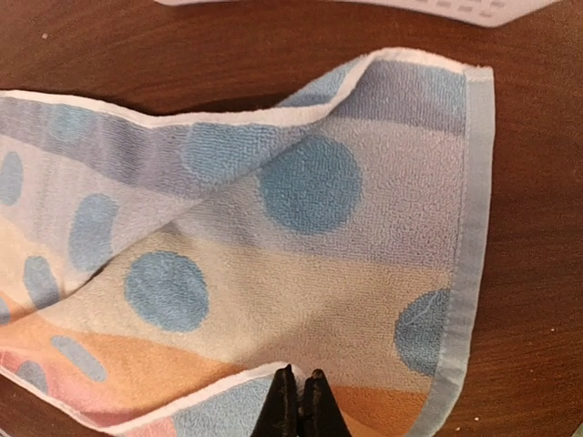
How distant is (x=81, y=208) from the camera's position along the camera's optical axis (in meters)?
0.149

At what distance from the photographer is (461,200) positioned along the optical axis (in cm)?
12.1

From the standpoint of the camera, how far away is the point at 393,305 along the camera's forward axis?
0.412 ft

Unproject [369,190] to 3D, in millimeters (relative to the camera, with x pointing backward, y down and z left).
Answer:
(-126, -11, -30)

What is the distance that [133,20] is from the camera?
0.150m

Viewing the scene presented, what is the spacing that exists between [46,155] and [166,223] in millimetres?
117

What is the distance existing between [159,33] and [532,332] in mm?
264

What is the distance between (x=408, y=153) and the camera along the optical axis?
12.3 centimetres

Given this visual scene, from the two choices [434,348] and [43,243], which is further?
[43,243]

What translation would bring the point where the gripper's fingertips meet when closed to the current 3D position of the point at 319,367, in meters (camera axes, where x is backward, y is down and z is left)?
(-0.038, 0.015, -0.009)

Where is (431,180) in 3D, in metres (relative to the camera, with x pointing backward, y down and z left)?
(-0.123, -0.015, -0.058)

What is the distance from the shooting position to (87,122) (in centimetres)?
15.1

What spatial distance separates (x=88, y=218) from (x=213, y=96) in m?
0.097

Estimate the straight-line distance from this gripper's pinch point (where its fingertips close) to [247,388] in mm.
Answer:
57

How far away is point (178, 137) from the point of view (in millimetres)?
134

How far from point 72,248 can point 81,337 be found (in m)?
0.056

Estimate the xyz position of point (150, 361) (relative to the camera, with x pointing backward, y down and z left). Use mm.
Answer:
(-143, 79, 79)

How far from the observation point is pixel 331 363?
0.130 metres

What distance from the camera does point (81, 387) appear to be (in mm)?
155

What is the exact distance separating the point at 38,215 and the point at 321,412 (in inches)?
8.16

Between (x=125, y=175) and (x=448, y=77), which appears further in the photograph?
(x=125, y=175)

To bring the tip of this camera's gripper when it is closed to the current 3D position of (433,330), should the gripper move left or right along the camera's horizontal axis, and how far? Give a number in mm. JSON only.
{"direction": "right", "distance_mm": 60}

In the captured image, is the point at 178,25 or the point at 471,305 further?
the point at 178,25

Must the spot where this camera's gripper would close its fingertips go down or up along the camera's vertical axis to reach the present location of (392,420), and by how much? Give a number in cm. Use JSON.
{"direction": "down", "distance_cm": 4.6}

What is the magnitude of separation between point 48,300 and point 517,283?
0.915ft
